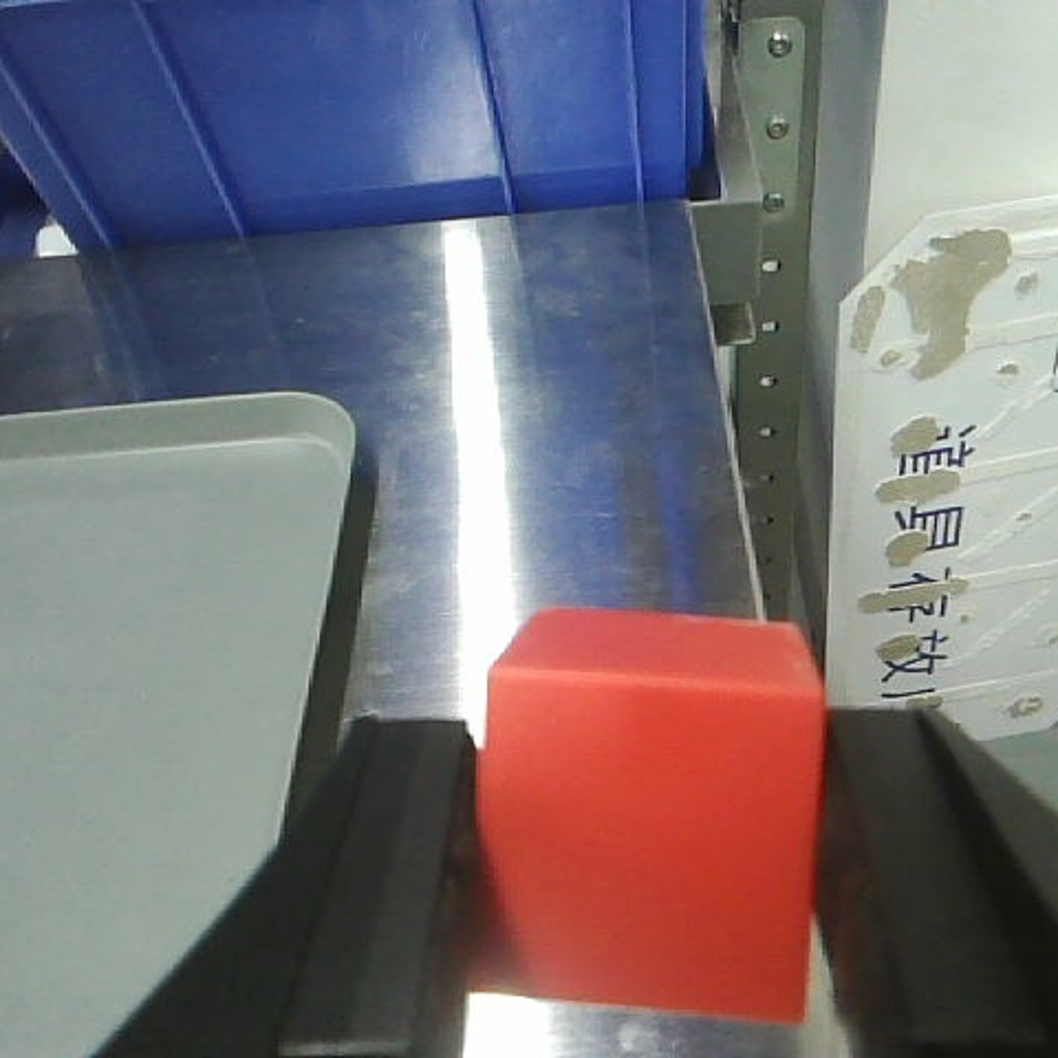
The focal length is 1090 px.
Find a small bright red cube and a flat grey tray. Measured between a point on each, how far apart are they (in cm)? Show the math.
Small bright red cube: pixel (649, 796), depth ≈ 9.8 cm
Flat grey tray: pixel (117, 664), depth ≈ 34.1 cm
Gap across the image ≈ 16.5 cm
Depth gap = 34.1 - 9.8 = 24.3 cm
Distance = √(gap across the image² + depth gap²) = √(16.5² + 24.3²) = 29.4 cm
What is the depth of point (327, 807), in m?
0.092
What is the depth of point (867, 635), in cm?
105.5
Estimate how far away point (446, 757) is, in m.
0.098
